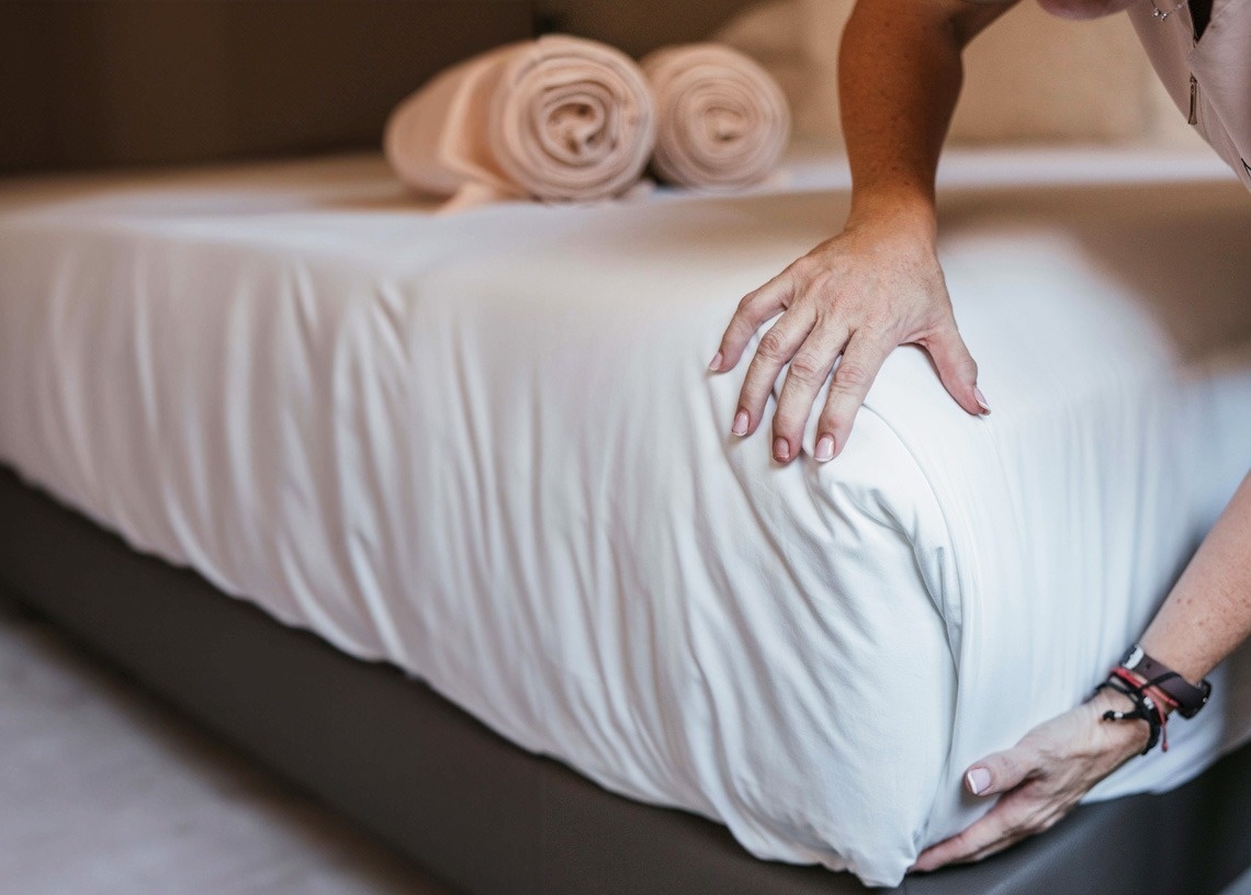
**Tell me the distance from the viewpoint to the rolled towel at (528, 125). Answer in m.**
1.72 m

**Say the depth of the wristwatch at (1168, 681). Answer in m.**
1.13 m

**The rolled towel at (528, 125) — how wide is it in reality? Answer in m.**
0.13 m

